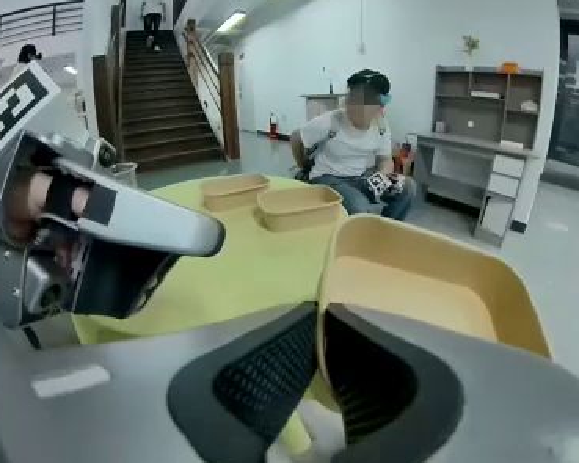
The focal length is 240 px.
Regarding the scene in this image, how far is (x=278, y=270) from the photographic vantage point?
1.203ft

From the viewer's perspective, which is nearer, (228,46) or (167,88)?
(167,88)

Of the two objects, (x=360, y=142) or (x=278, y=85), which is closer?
(x=360, y=142)

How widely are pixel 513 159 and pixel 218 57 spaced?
2975mm

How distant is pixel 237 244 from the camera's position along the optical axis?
430 millimetres

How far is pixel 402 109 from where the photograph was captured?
192.9cm

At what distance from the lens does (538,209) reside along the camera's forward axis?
65.07 inches

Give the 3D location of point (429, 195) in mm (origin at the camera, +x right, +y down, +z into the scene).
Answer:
(1368, -321, 2062)

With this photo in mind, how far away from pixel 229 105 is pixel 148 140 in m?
1.138

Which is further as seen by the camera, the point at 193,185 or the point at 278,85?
the point at 278,85

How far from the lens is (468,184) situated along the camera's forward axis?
1594 millimetres

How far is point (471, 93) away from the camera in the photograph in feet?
4.127

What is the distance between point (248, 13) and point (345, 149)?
465.6 centimetres

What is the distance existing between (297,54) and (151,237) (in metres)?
3.834

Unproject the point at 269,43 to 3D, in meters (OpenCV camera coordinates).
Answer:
(-0.465, -3.255, 3.378)

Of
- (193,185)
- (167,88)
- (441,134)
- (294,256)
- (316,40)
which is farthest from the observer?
(167,88)

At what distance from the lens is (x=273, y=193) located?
518 mm

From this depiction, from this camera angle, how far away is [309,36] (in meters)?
2.578

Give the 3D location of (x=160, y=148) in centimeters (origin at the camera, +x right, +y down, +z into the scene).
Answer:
(-161.0, -96.0, 267.3)

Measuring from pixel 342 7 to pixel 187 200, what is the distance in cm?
298.8

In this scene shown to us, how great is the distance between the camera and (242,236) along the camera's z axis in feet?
1.479

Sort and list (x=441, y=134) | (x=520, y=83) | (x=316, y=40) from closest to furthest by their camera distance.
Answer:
(x=520, y=83), (x=441, y=134), (x=316, y=40)

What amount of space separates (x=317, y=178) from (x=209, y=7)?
399.5cm
